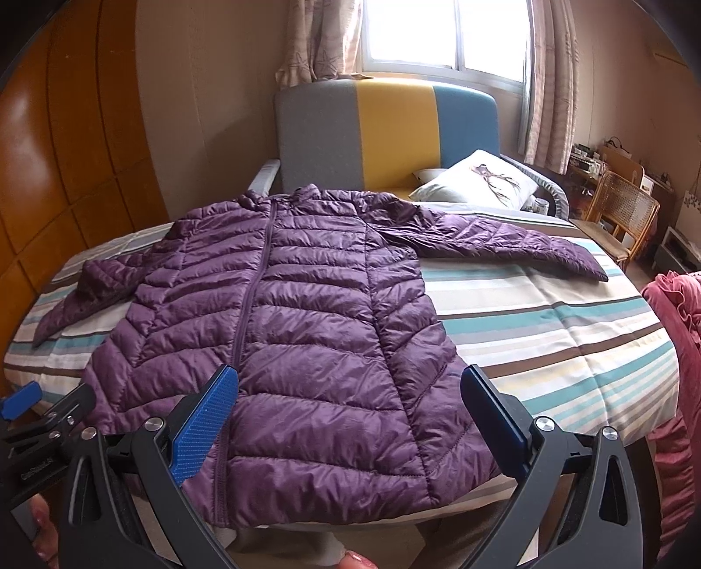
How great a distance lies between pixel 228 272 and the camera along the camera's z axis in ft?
1.080

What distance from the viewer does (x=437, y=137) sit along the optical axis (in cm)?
108.0

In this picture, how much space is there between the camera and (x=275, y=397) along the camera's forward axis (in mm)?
185

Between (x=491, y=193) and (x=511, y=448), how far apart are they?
0.930 m

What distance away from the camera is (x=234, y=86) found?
107.0 cm

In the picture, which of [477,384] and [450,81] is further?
[450,81]

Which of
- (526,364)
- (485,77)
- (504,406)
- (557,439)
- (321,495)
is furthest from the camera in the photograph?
(485,77)

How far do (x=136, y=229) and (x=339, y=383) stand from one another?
5.403 ft

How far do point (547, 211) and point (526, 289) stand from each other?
75.8 centimetres

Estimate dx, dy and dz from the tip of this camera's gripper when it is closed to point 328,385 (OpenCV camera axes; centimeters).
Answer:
(-1.8, 3.6, 7.1)

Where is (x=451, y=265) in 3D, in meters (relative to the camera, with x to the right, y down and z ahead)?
(0.152, -0.038, 0.393)

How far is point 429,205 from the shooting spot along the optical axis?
0.570 meters

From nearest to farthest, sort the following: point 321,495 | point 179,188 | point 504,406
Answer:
point 504,406
point 321,495
point 179,188

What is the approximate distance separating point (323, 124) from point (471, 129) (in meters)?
0.708

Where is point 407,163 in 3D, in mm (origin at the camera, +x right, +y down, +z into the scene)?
(260, -580, 1132)

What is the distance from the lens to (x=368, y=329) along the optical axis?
0.847 ft

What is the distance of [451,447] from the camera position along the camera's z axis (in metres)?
0.154

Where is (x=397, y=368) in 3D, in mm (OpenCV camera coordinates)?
(39, 64, 217)

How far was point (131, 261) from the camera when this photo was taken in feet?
1.326

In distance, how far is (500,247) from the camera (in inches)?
15.10

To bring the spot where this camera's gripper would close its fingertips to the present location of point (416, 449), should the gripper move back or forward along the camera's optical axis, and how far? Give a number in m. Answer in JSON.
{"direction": "forward", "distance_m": 0.026}

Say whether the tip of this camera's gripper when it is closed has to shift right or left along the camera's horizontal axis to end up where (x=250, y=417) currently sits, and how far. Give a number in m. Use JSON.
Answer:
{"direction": "left", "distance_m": 0.072}

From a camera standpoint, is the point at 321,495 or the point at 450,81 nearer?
the point at 321,495

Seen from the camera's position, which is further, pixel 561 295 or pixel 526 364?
pixel 561 295

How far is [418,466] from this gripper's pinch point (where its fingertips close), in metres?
0.089

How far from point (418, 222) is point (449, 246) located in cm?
8.8

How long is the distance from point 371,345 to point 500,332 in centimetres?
17.2
